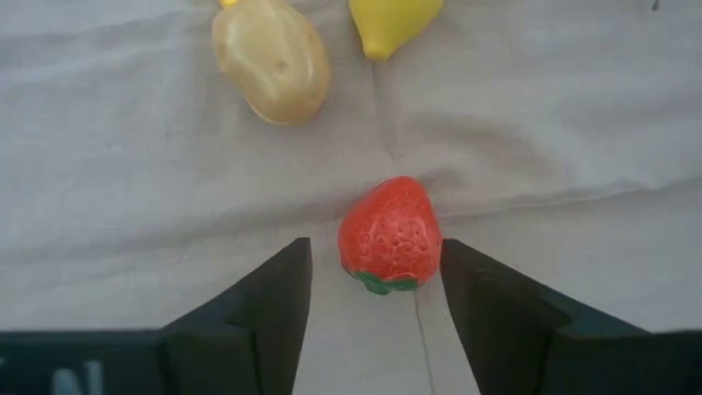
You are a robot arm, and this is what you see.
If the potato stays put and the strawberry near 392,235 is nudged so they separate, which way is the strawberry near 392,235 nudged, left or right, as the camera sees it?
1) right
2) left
1
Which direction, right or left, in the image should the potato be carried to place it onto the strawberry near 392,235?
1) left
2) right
2
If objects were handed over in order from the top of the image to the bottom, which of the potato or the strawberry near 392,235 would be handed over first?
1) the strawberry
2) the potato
2
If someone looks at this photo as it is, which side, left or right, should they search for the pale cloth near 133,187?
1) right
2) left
2
